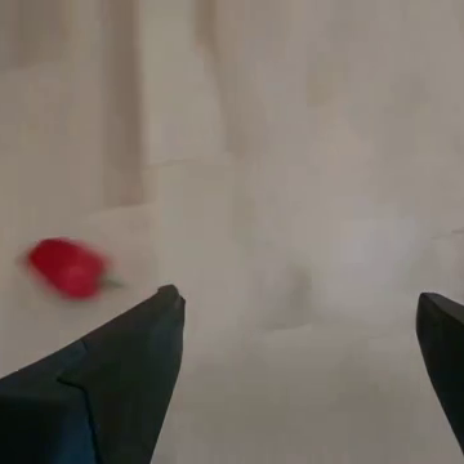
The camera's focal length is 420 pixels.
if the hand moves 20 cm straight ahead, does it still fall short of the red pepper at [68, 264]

no

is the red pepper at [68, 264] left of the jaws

yes

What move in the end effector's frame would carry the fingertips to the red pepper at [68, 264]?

left 10.4 cm, down 2.6 cm, forward 8.0 cm

